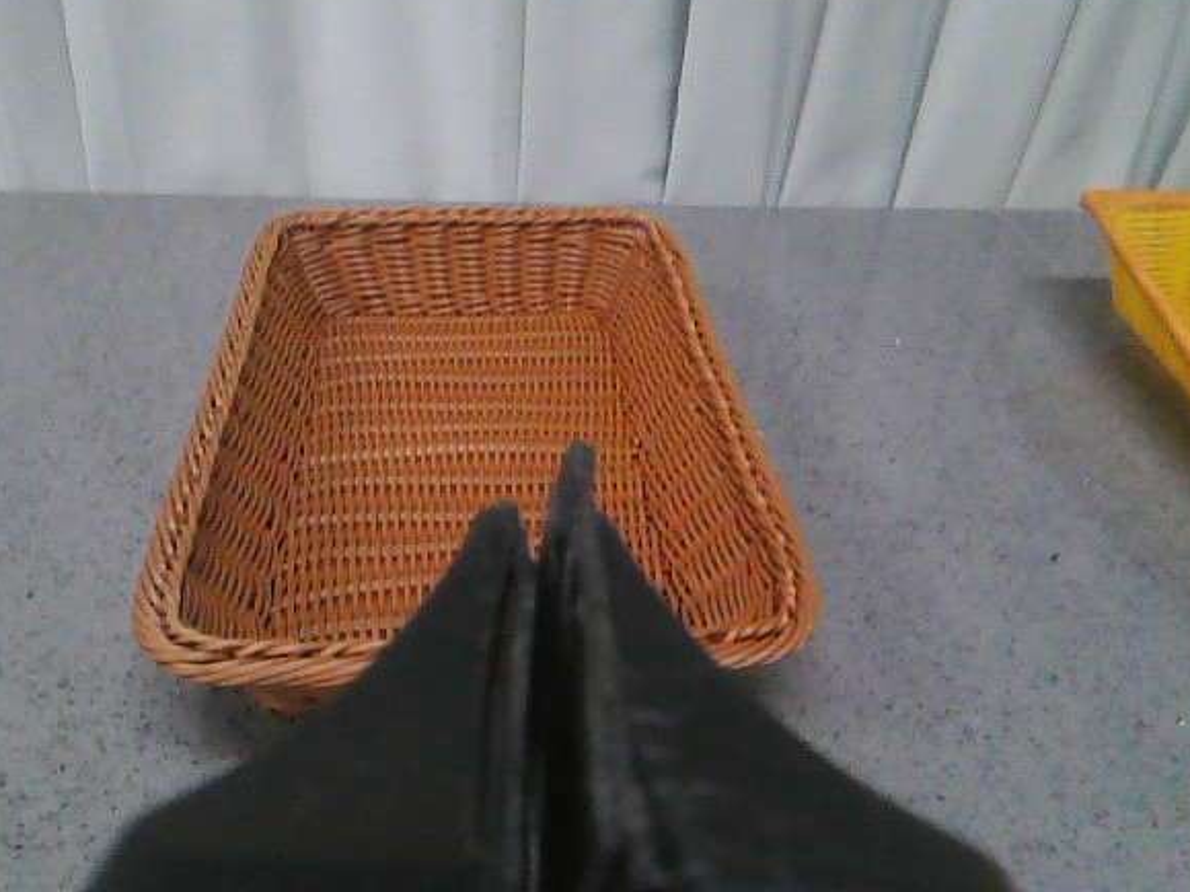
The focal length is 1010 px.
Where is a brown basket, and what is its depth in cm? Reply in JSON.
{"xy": [416, 356], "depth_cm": 58.4}
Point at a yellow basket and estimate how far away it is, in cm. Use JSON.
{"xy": [1156, 233], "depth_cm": 66.0}
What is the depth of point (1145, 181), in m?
0.830
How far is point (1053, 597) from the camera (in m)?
0.469
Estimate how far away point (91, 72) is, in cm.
70.9
